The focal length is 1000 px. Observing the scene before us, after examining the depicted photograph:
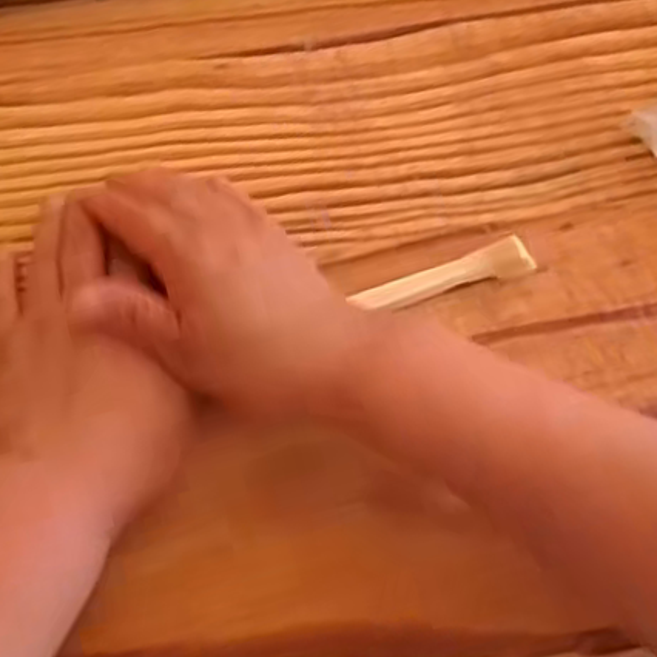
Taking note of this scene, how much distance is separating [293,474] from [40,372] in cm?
11.6

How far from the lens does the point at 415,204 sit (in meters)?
0.47

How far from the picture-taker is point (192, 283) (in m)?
0.38

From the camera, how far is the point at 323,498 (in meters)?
0.42

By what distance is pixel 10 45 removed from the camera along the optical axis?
1.572 ft

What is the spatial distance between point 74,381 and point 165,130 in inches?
6.00

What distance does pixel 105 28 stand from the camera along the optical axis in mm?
487

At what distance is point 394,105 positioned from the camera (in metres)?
0.48

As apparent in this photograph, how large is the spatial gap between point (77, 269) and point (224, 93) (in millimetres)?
129

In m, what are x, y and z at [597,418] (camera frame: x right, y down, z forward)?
(0.086, 0.027, 0.356)

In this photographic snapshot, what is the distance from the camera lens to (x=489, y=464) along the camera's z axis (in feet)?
1.16

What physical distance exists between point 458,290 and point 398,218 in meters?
0.04

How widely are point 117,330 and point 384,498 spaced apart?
12.8cm

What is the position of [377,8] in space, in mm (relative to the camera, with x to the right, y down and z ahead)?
(25, -165, 506)

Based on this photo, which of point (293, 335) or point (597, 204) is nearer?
point (293, 335)

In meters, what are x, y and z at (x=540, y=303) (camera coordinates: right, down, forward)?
(0.090, -0.013, 0.455)

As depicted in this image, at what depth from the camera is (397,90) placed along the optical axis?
0.49 meters

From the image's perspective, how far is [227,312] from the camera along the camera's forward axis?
0.36 meters

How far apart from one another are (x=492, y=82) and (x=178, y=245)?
19.7cm
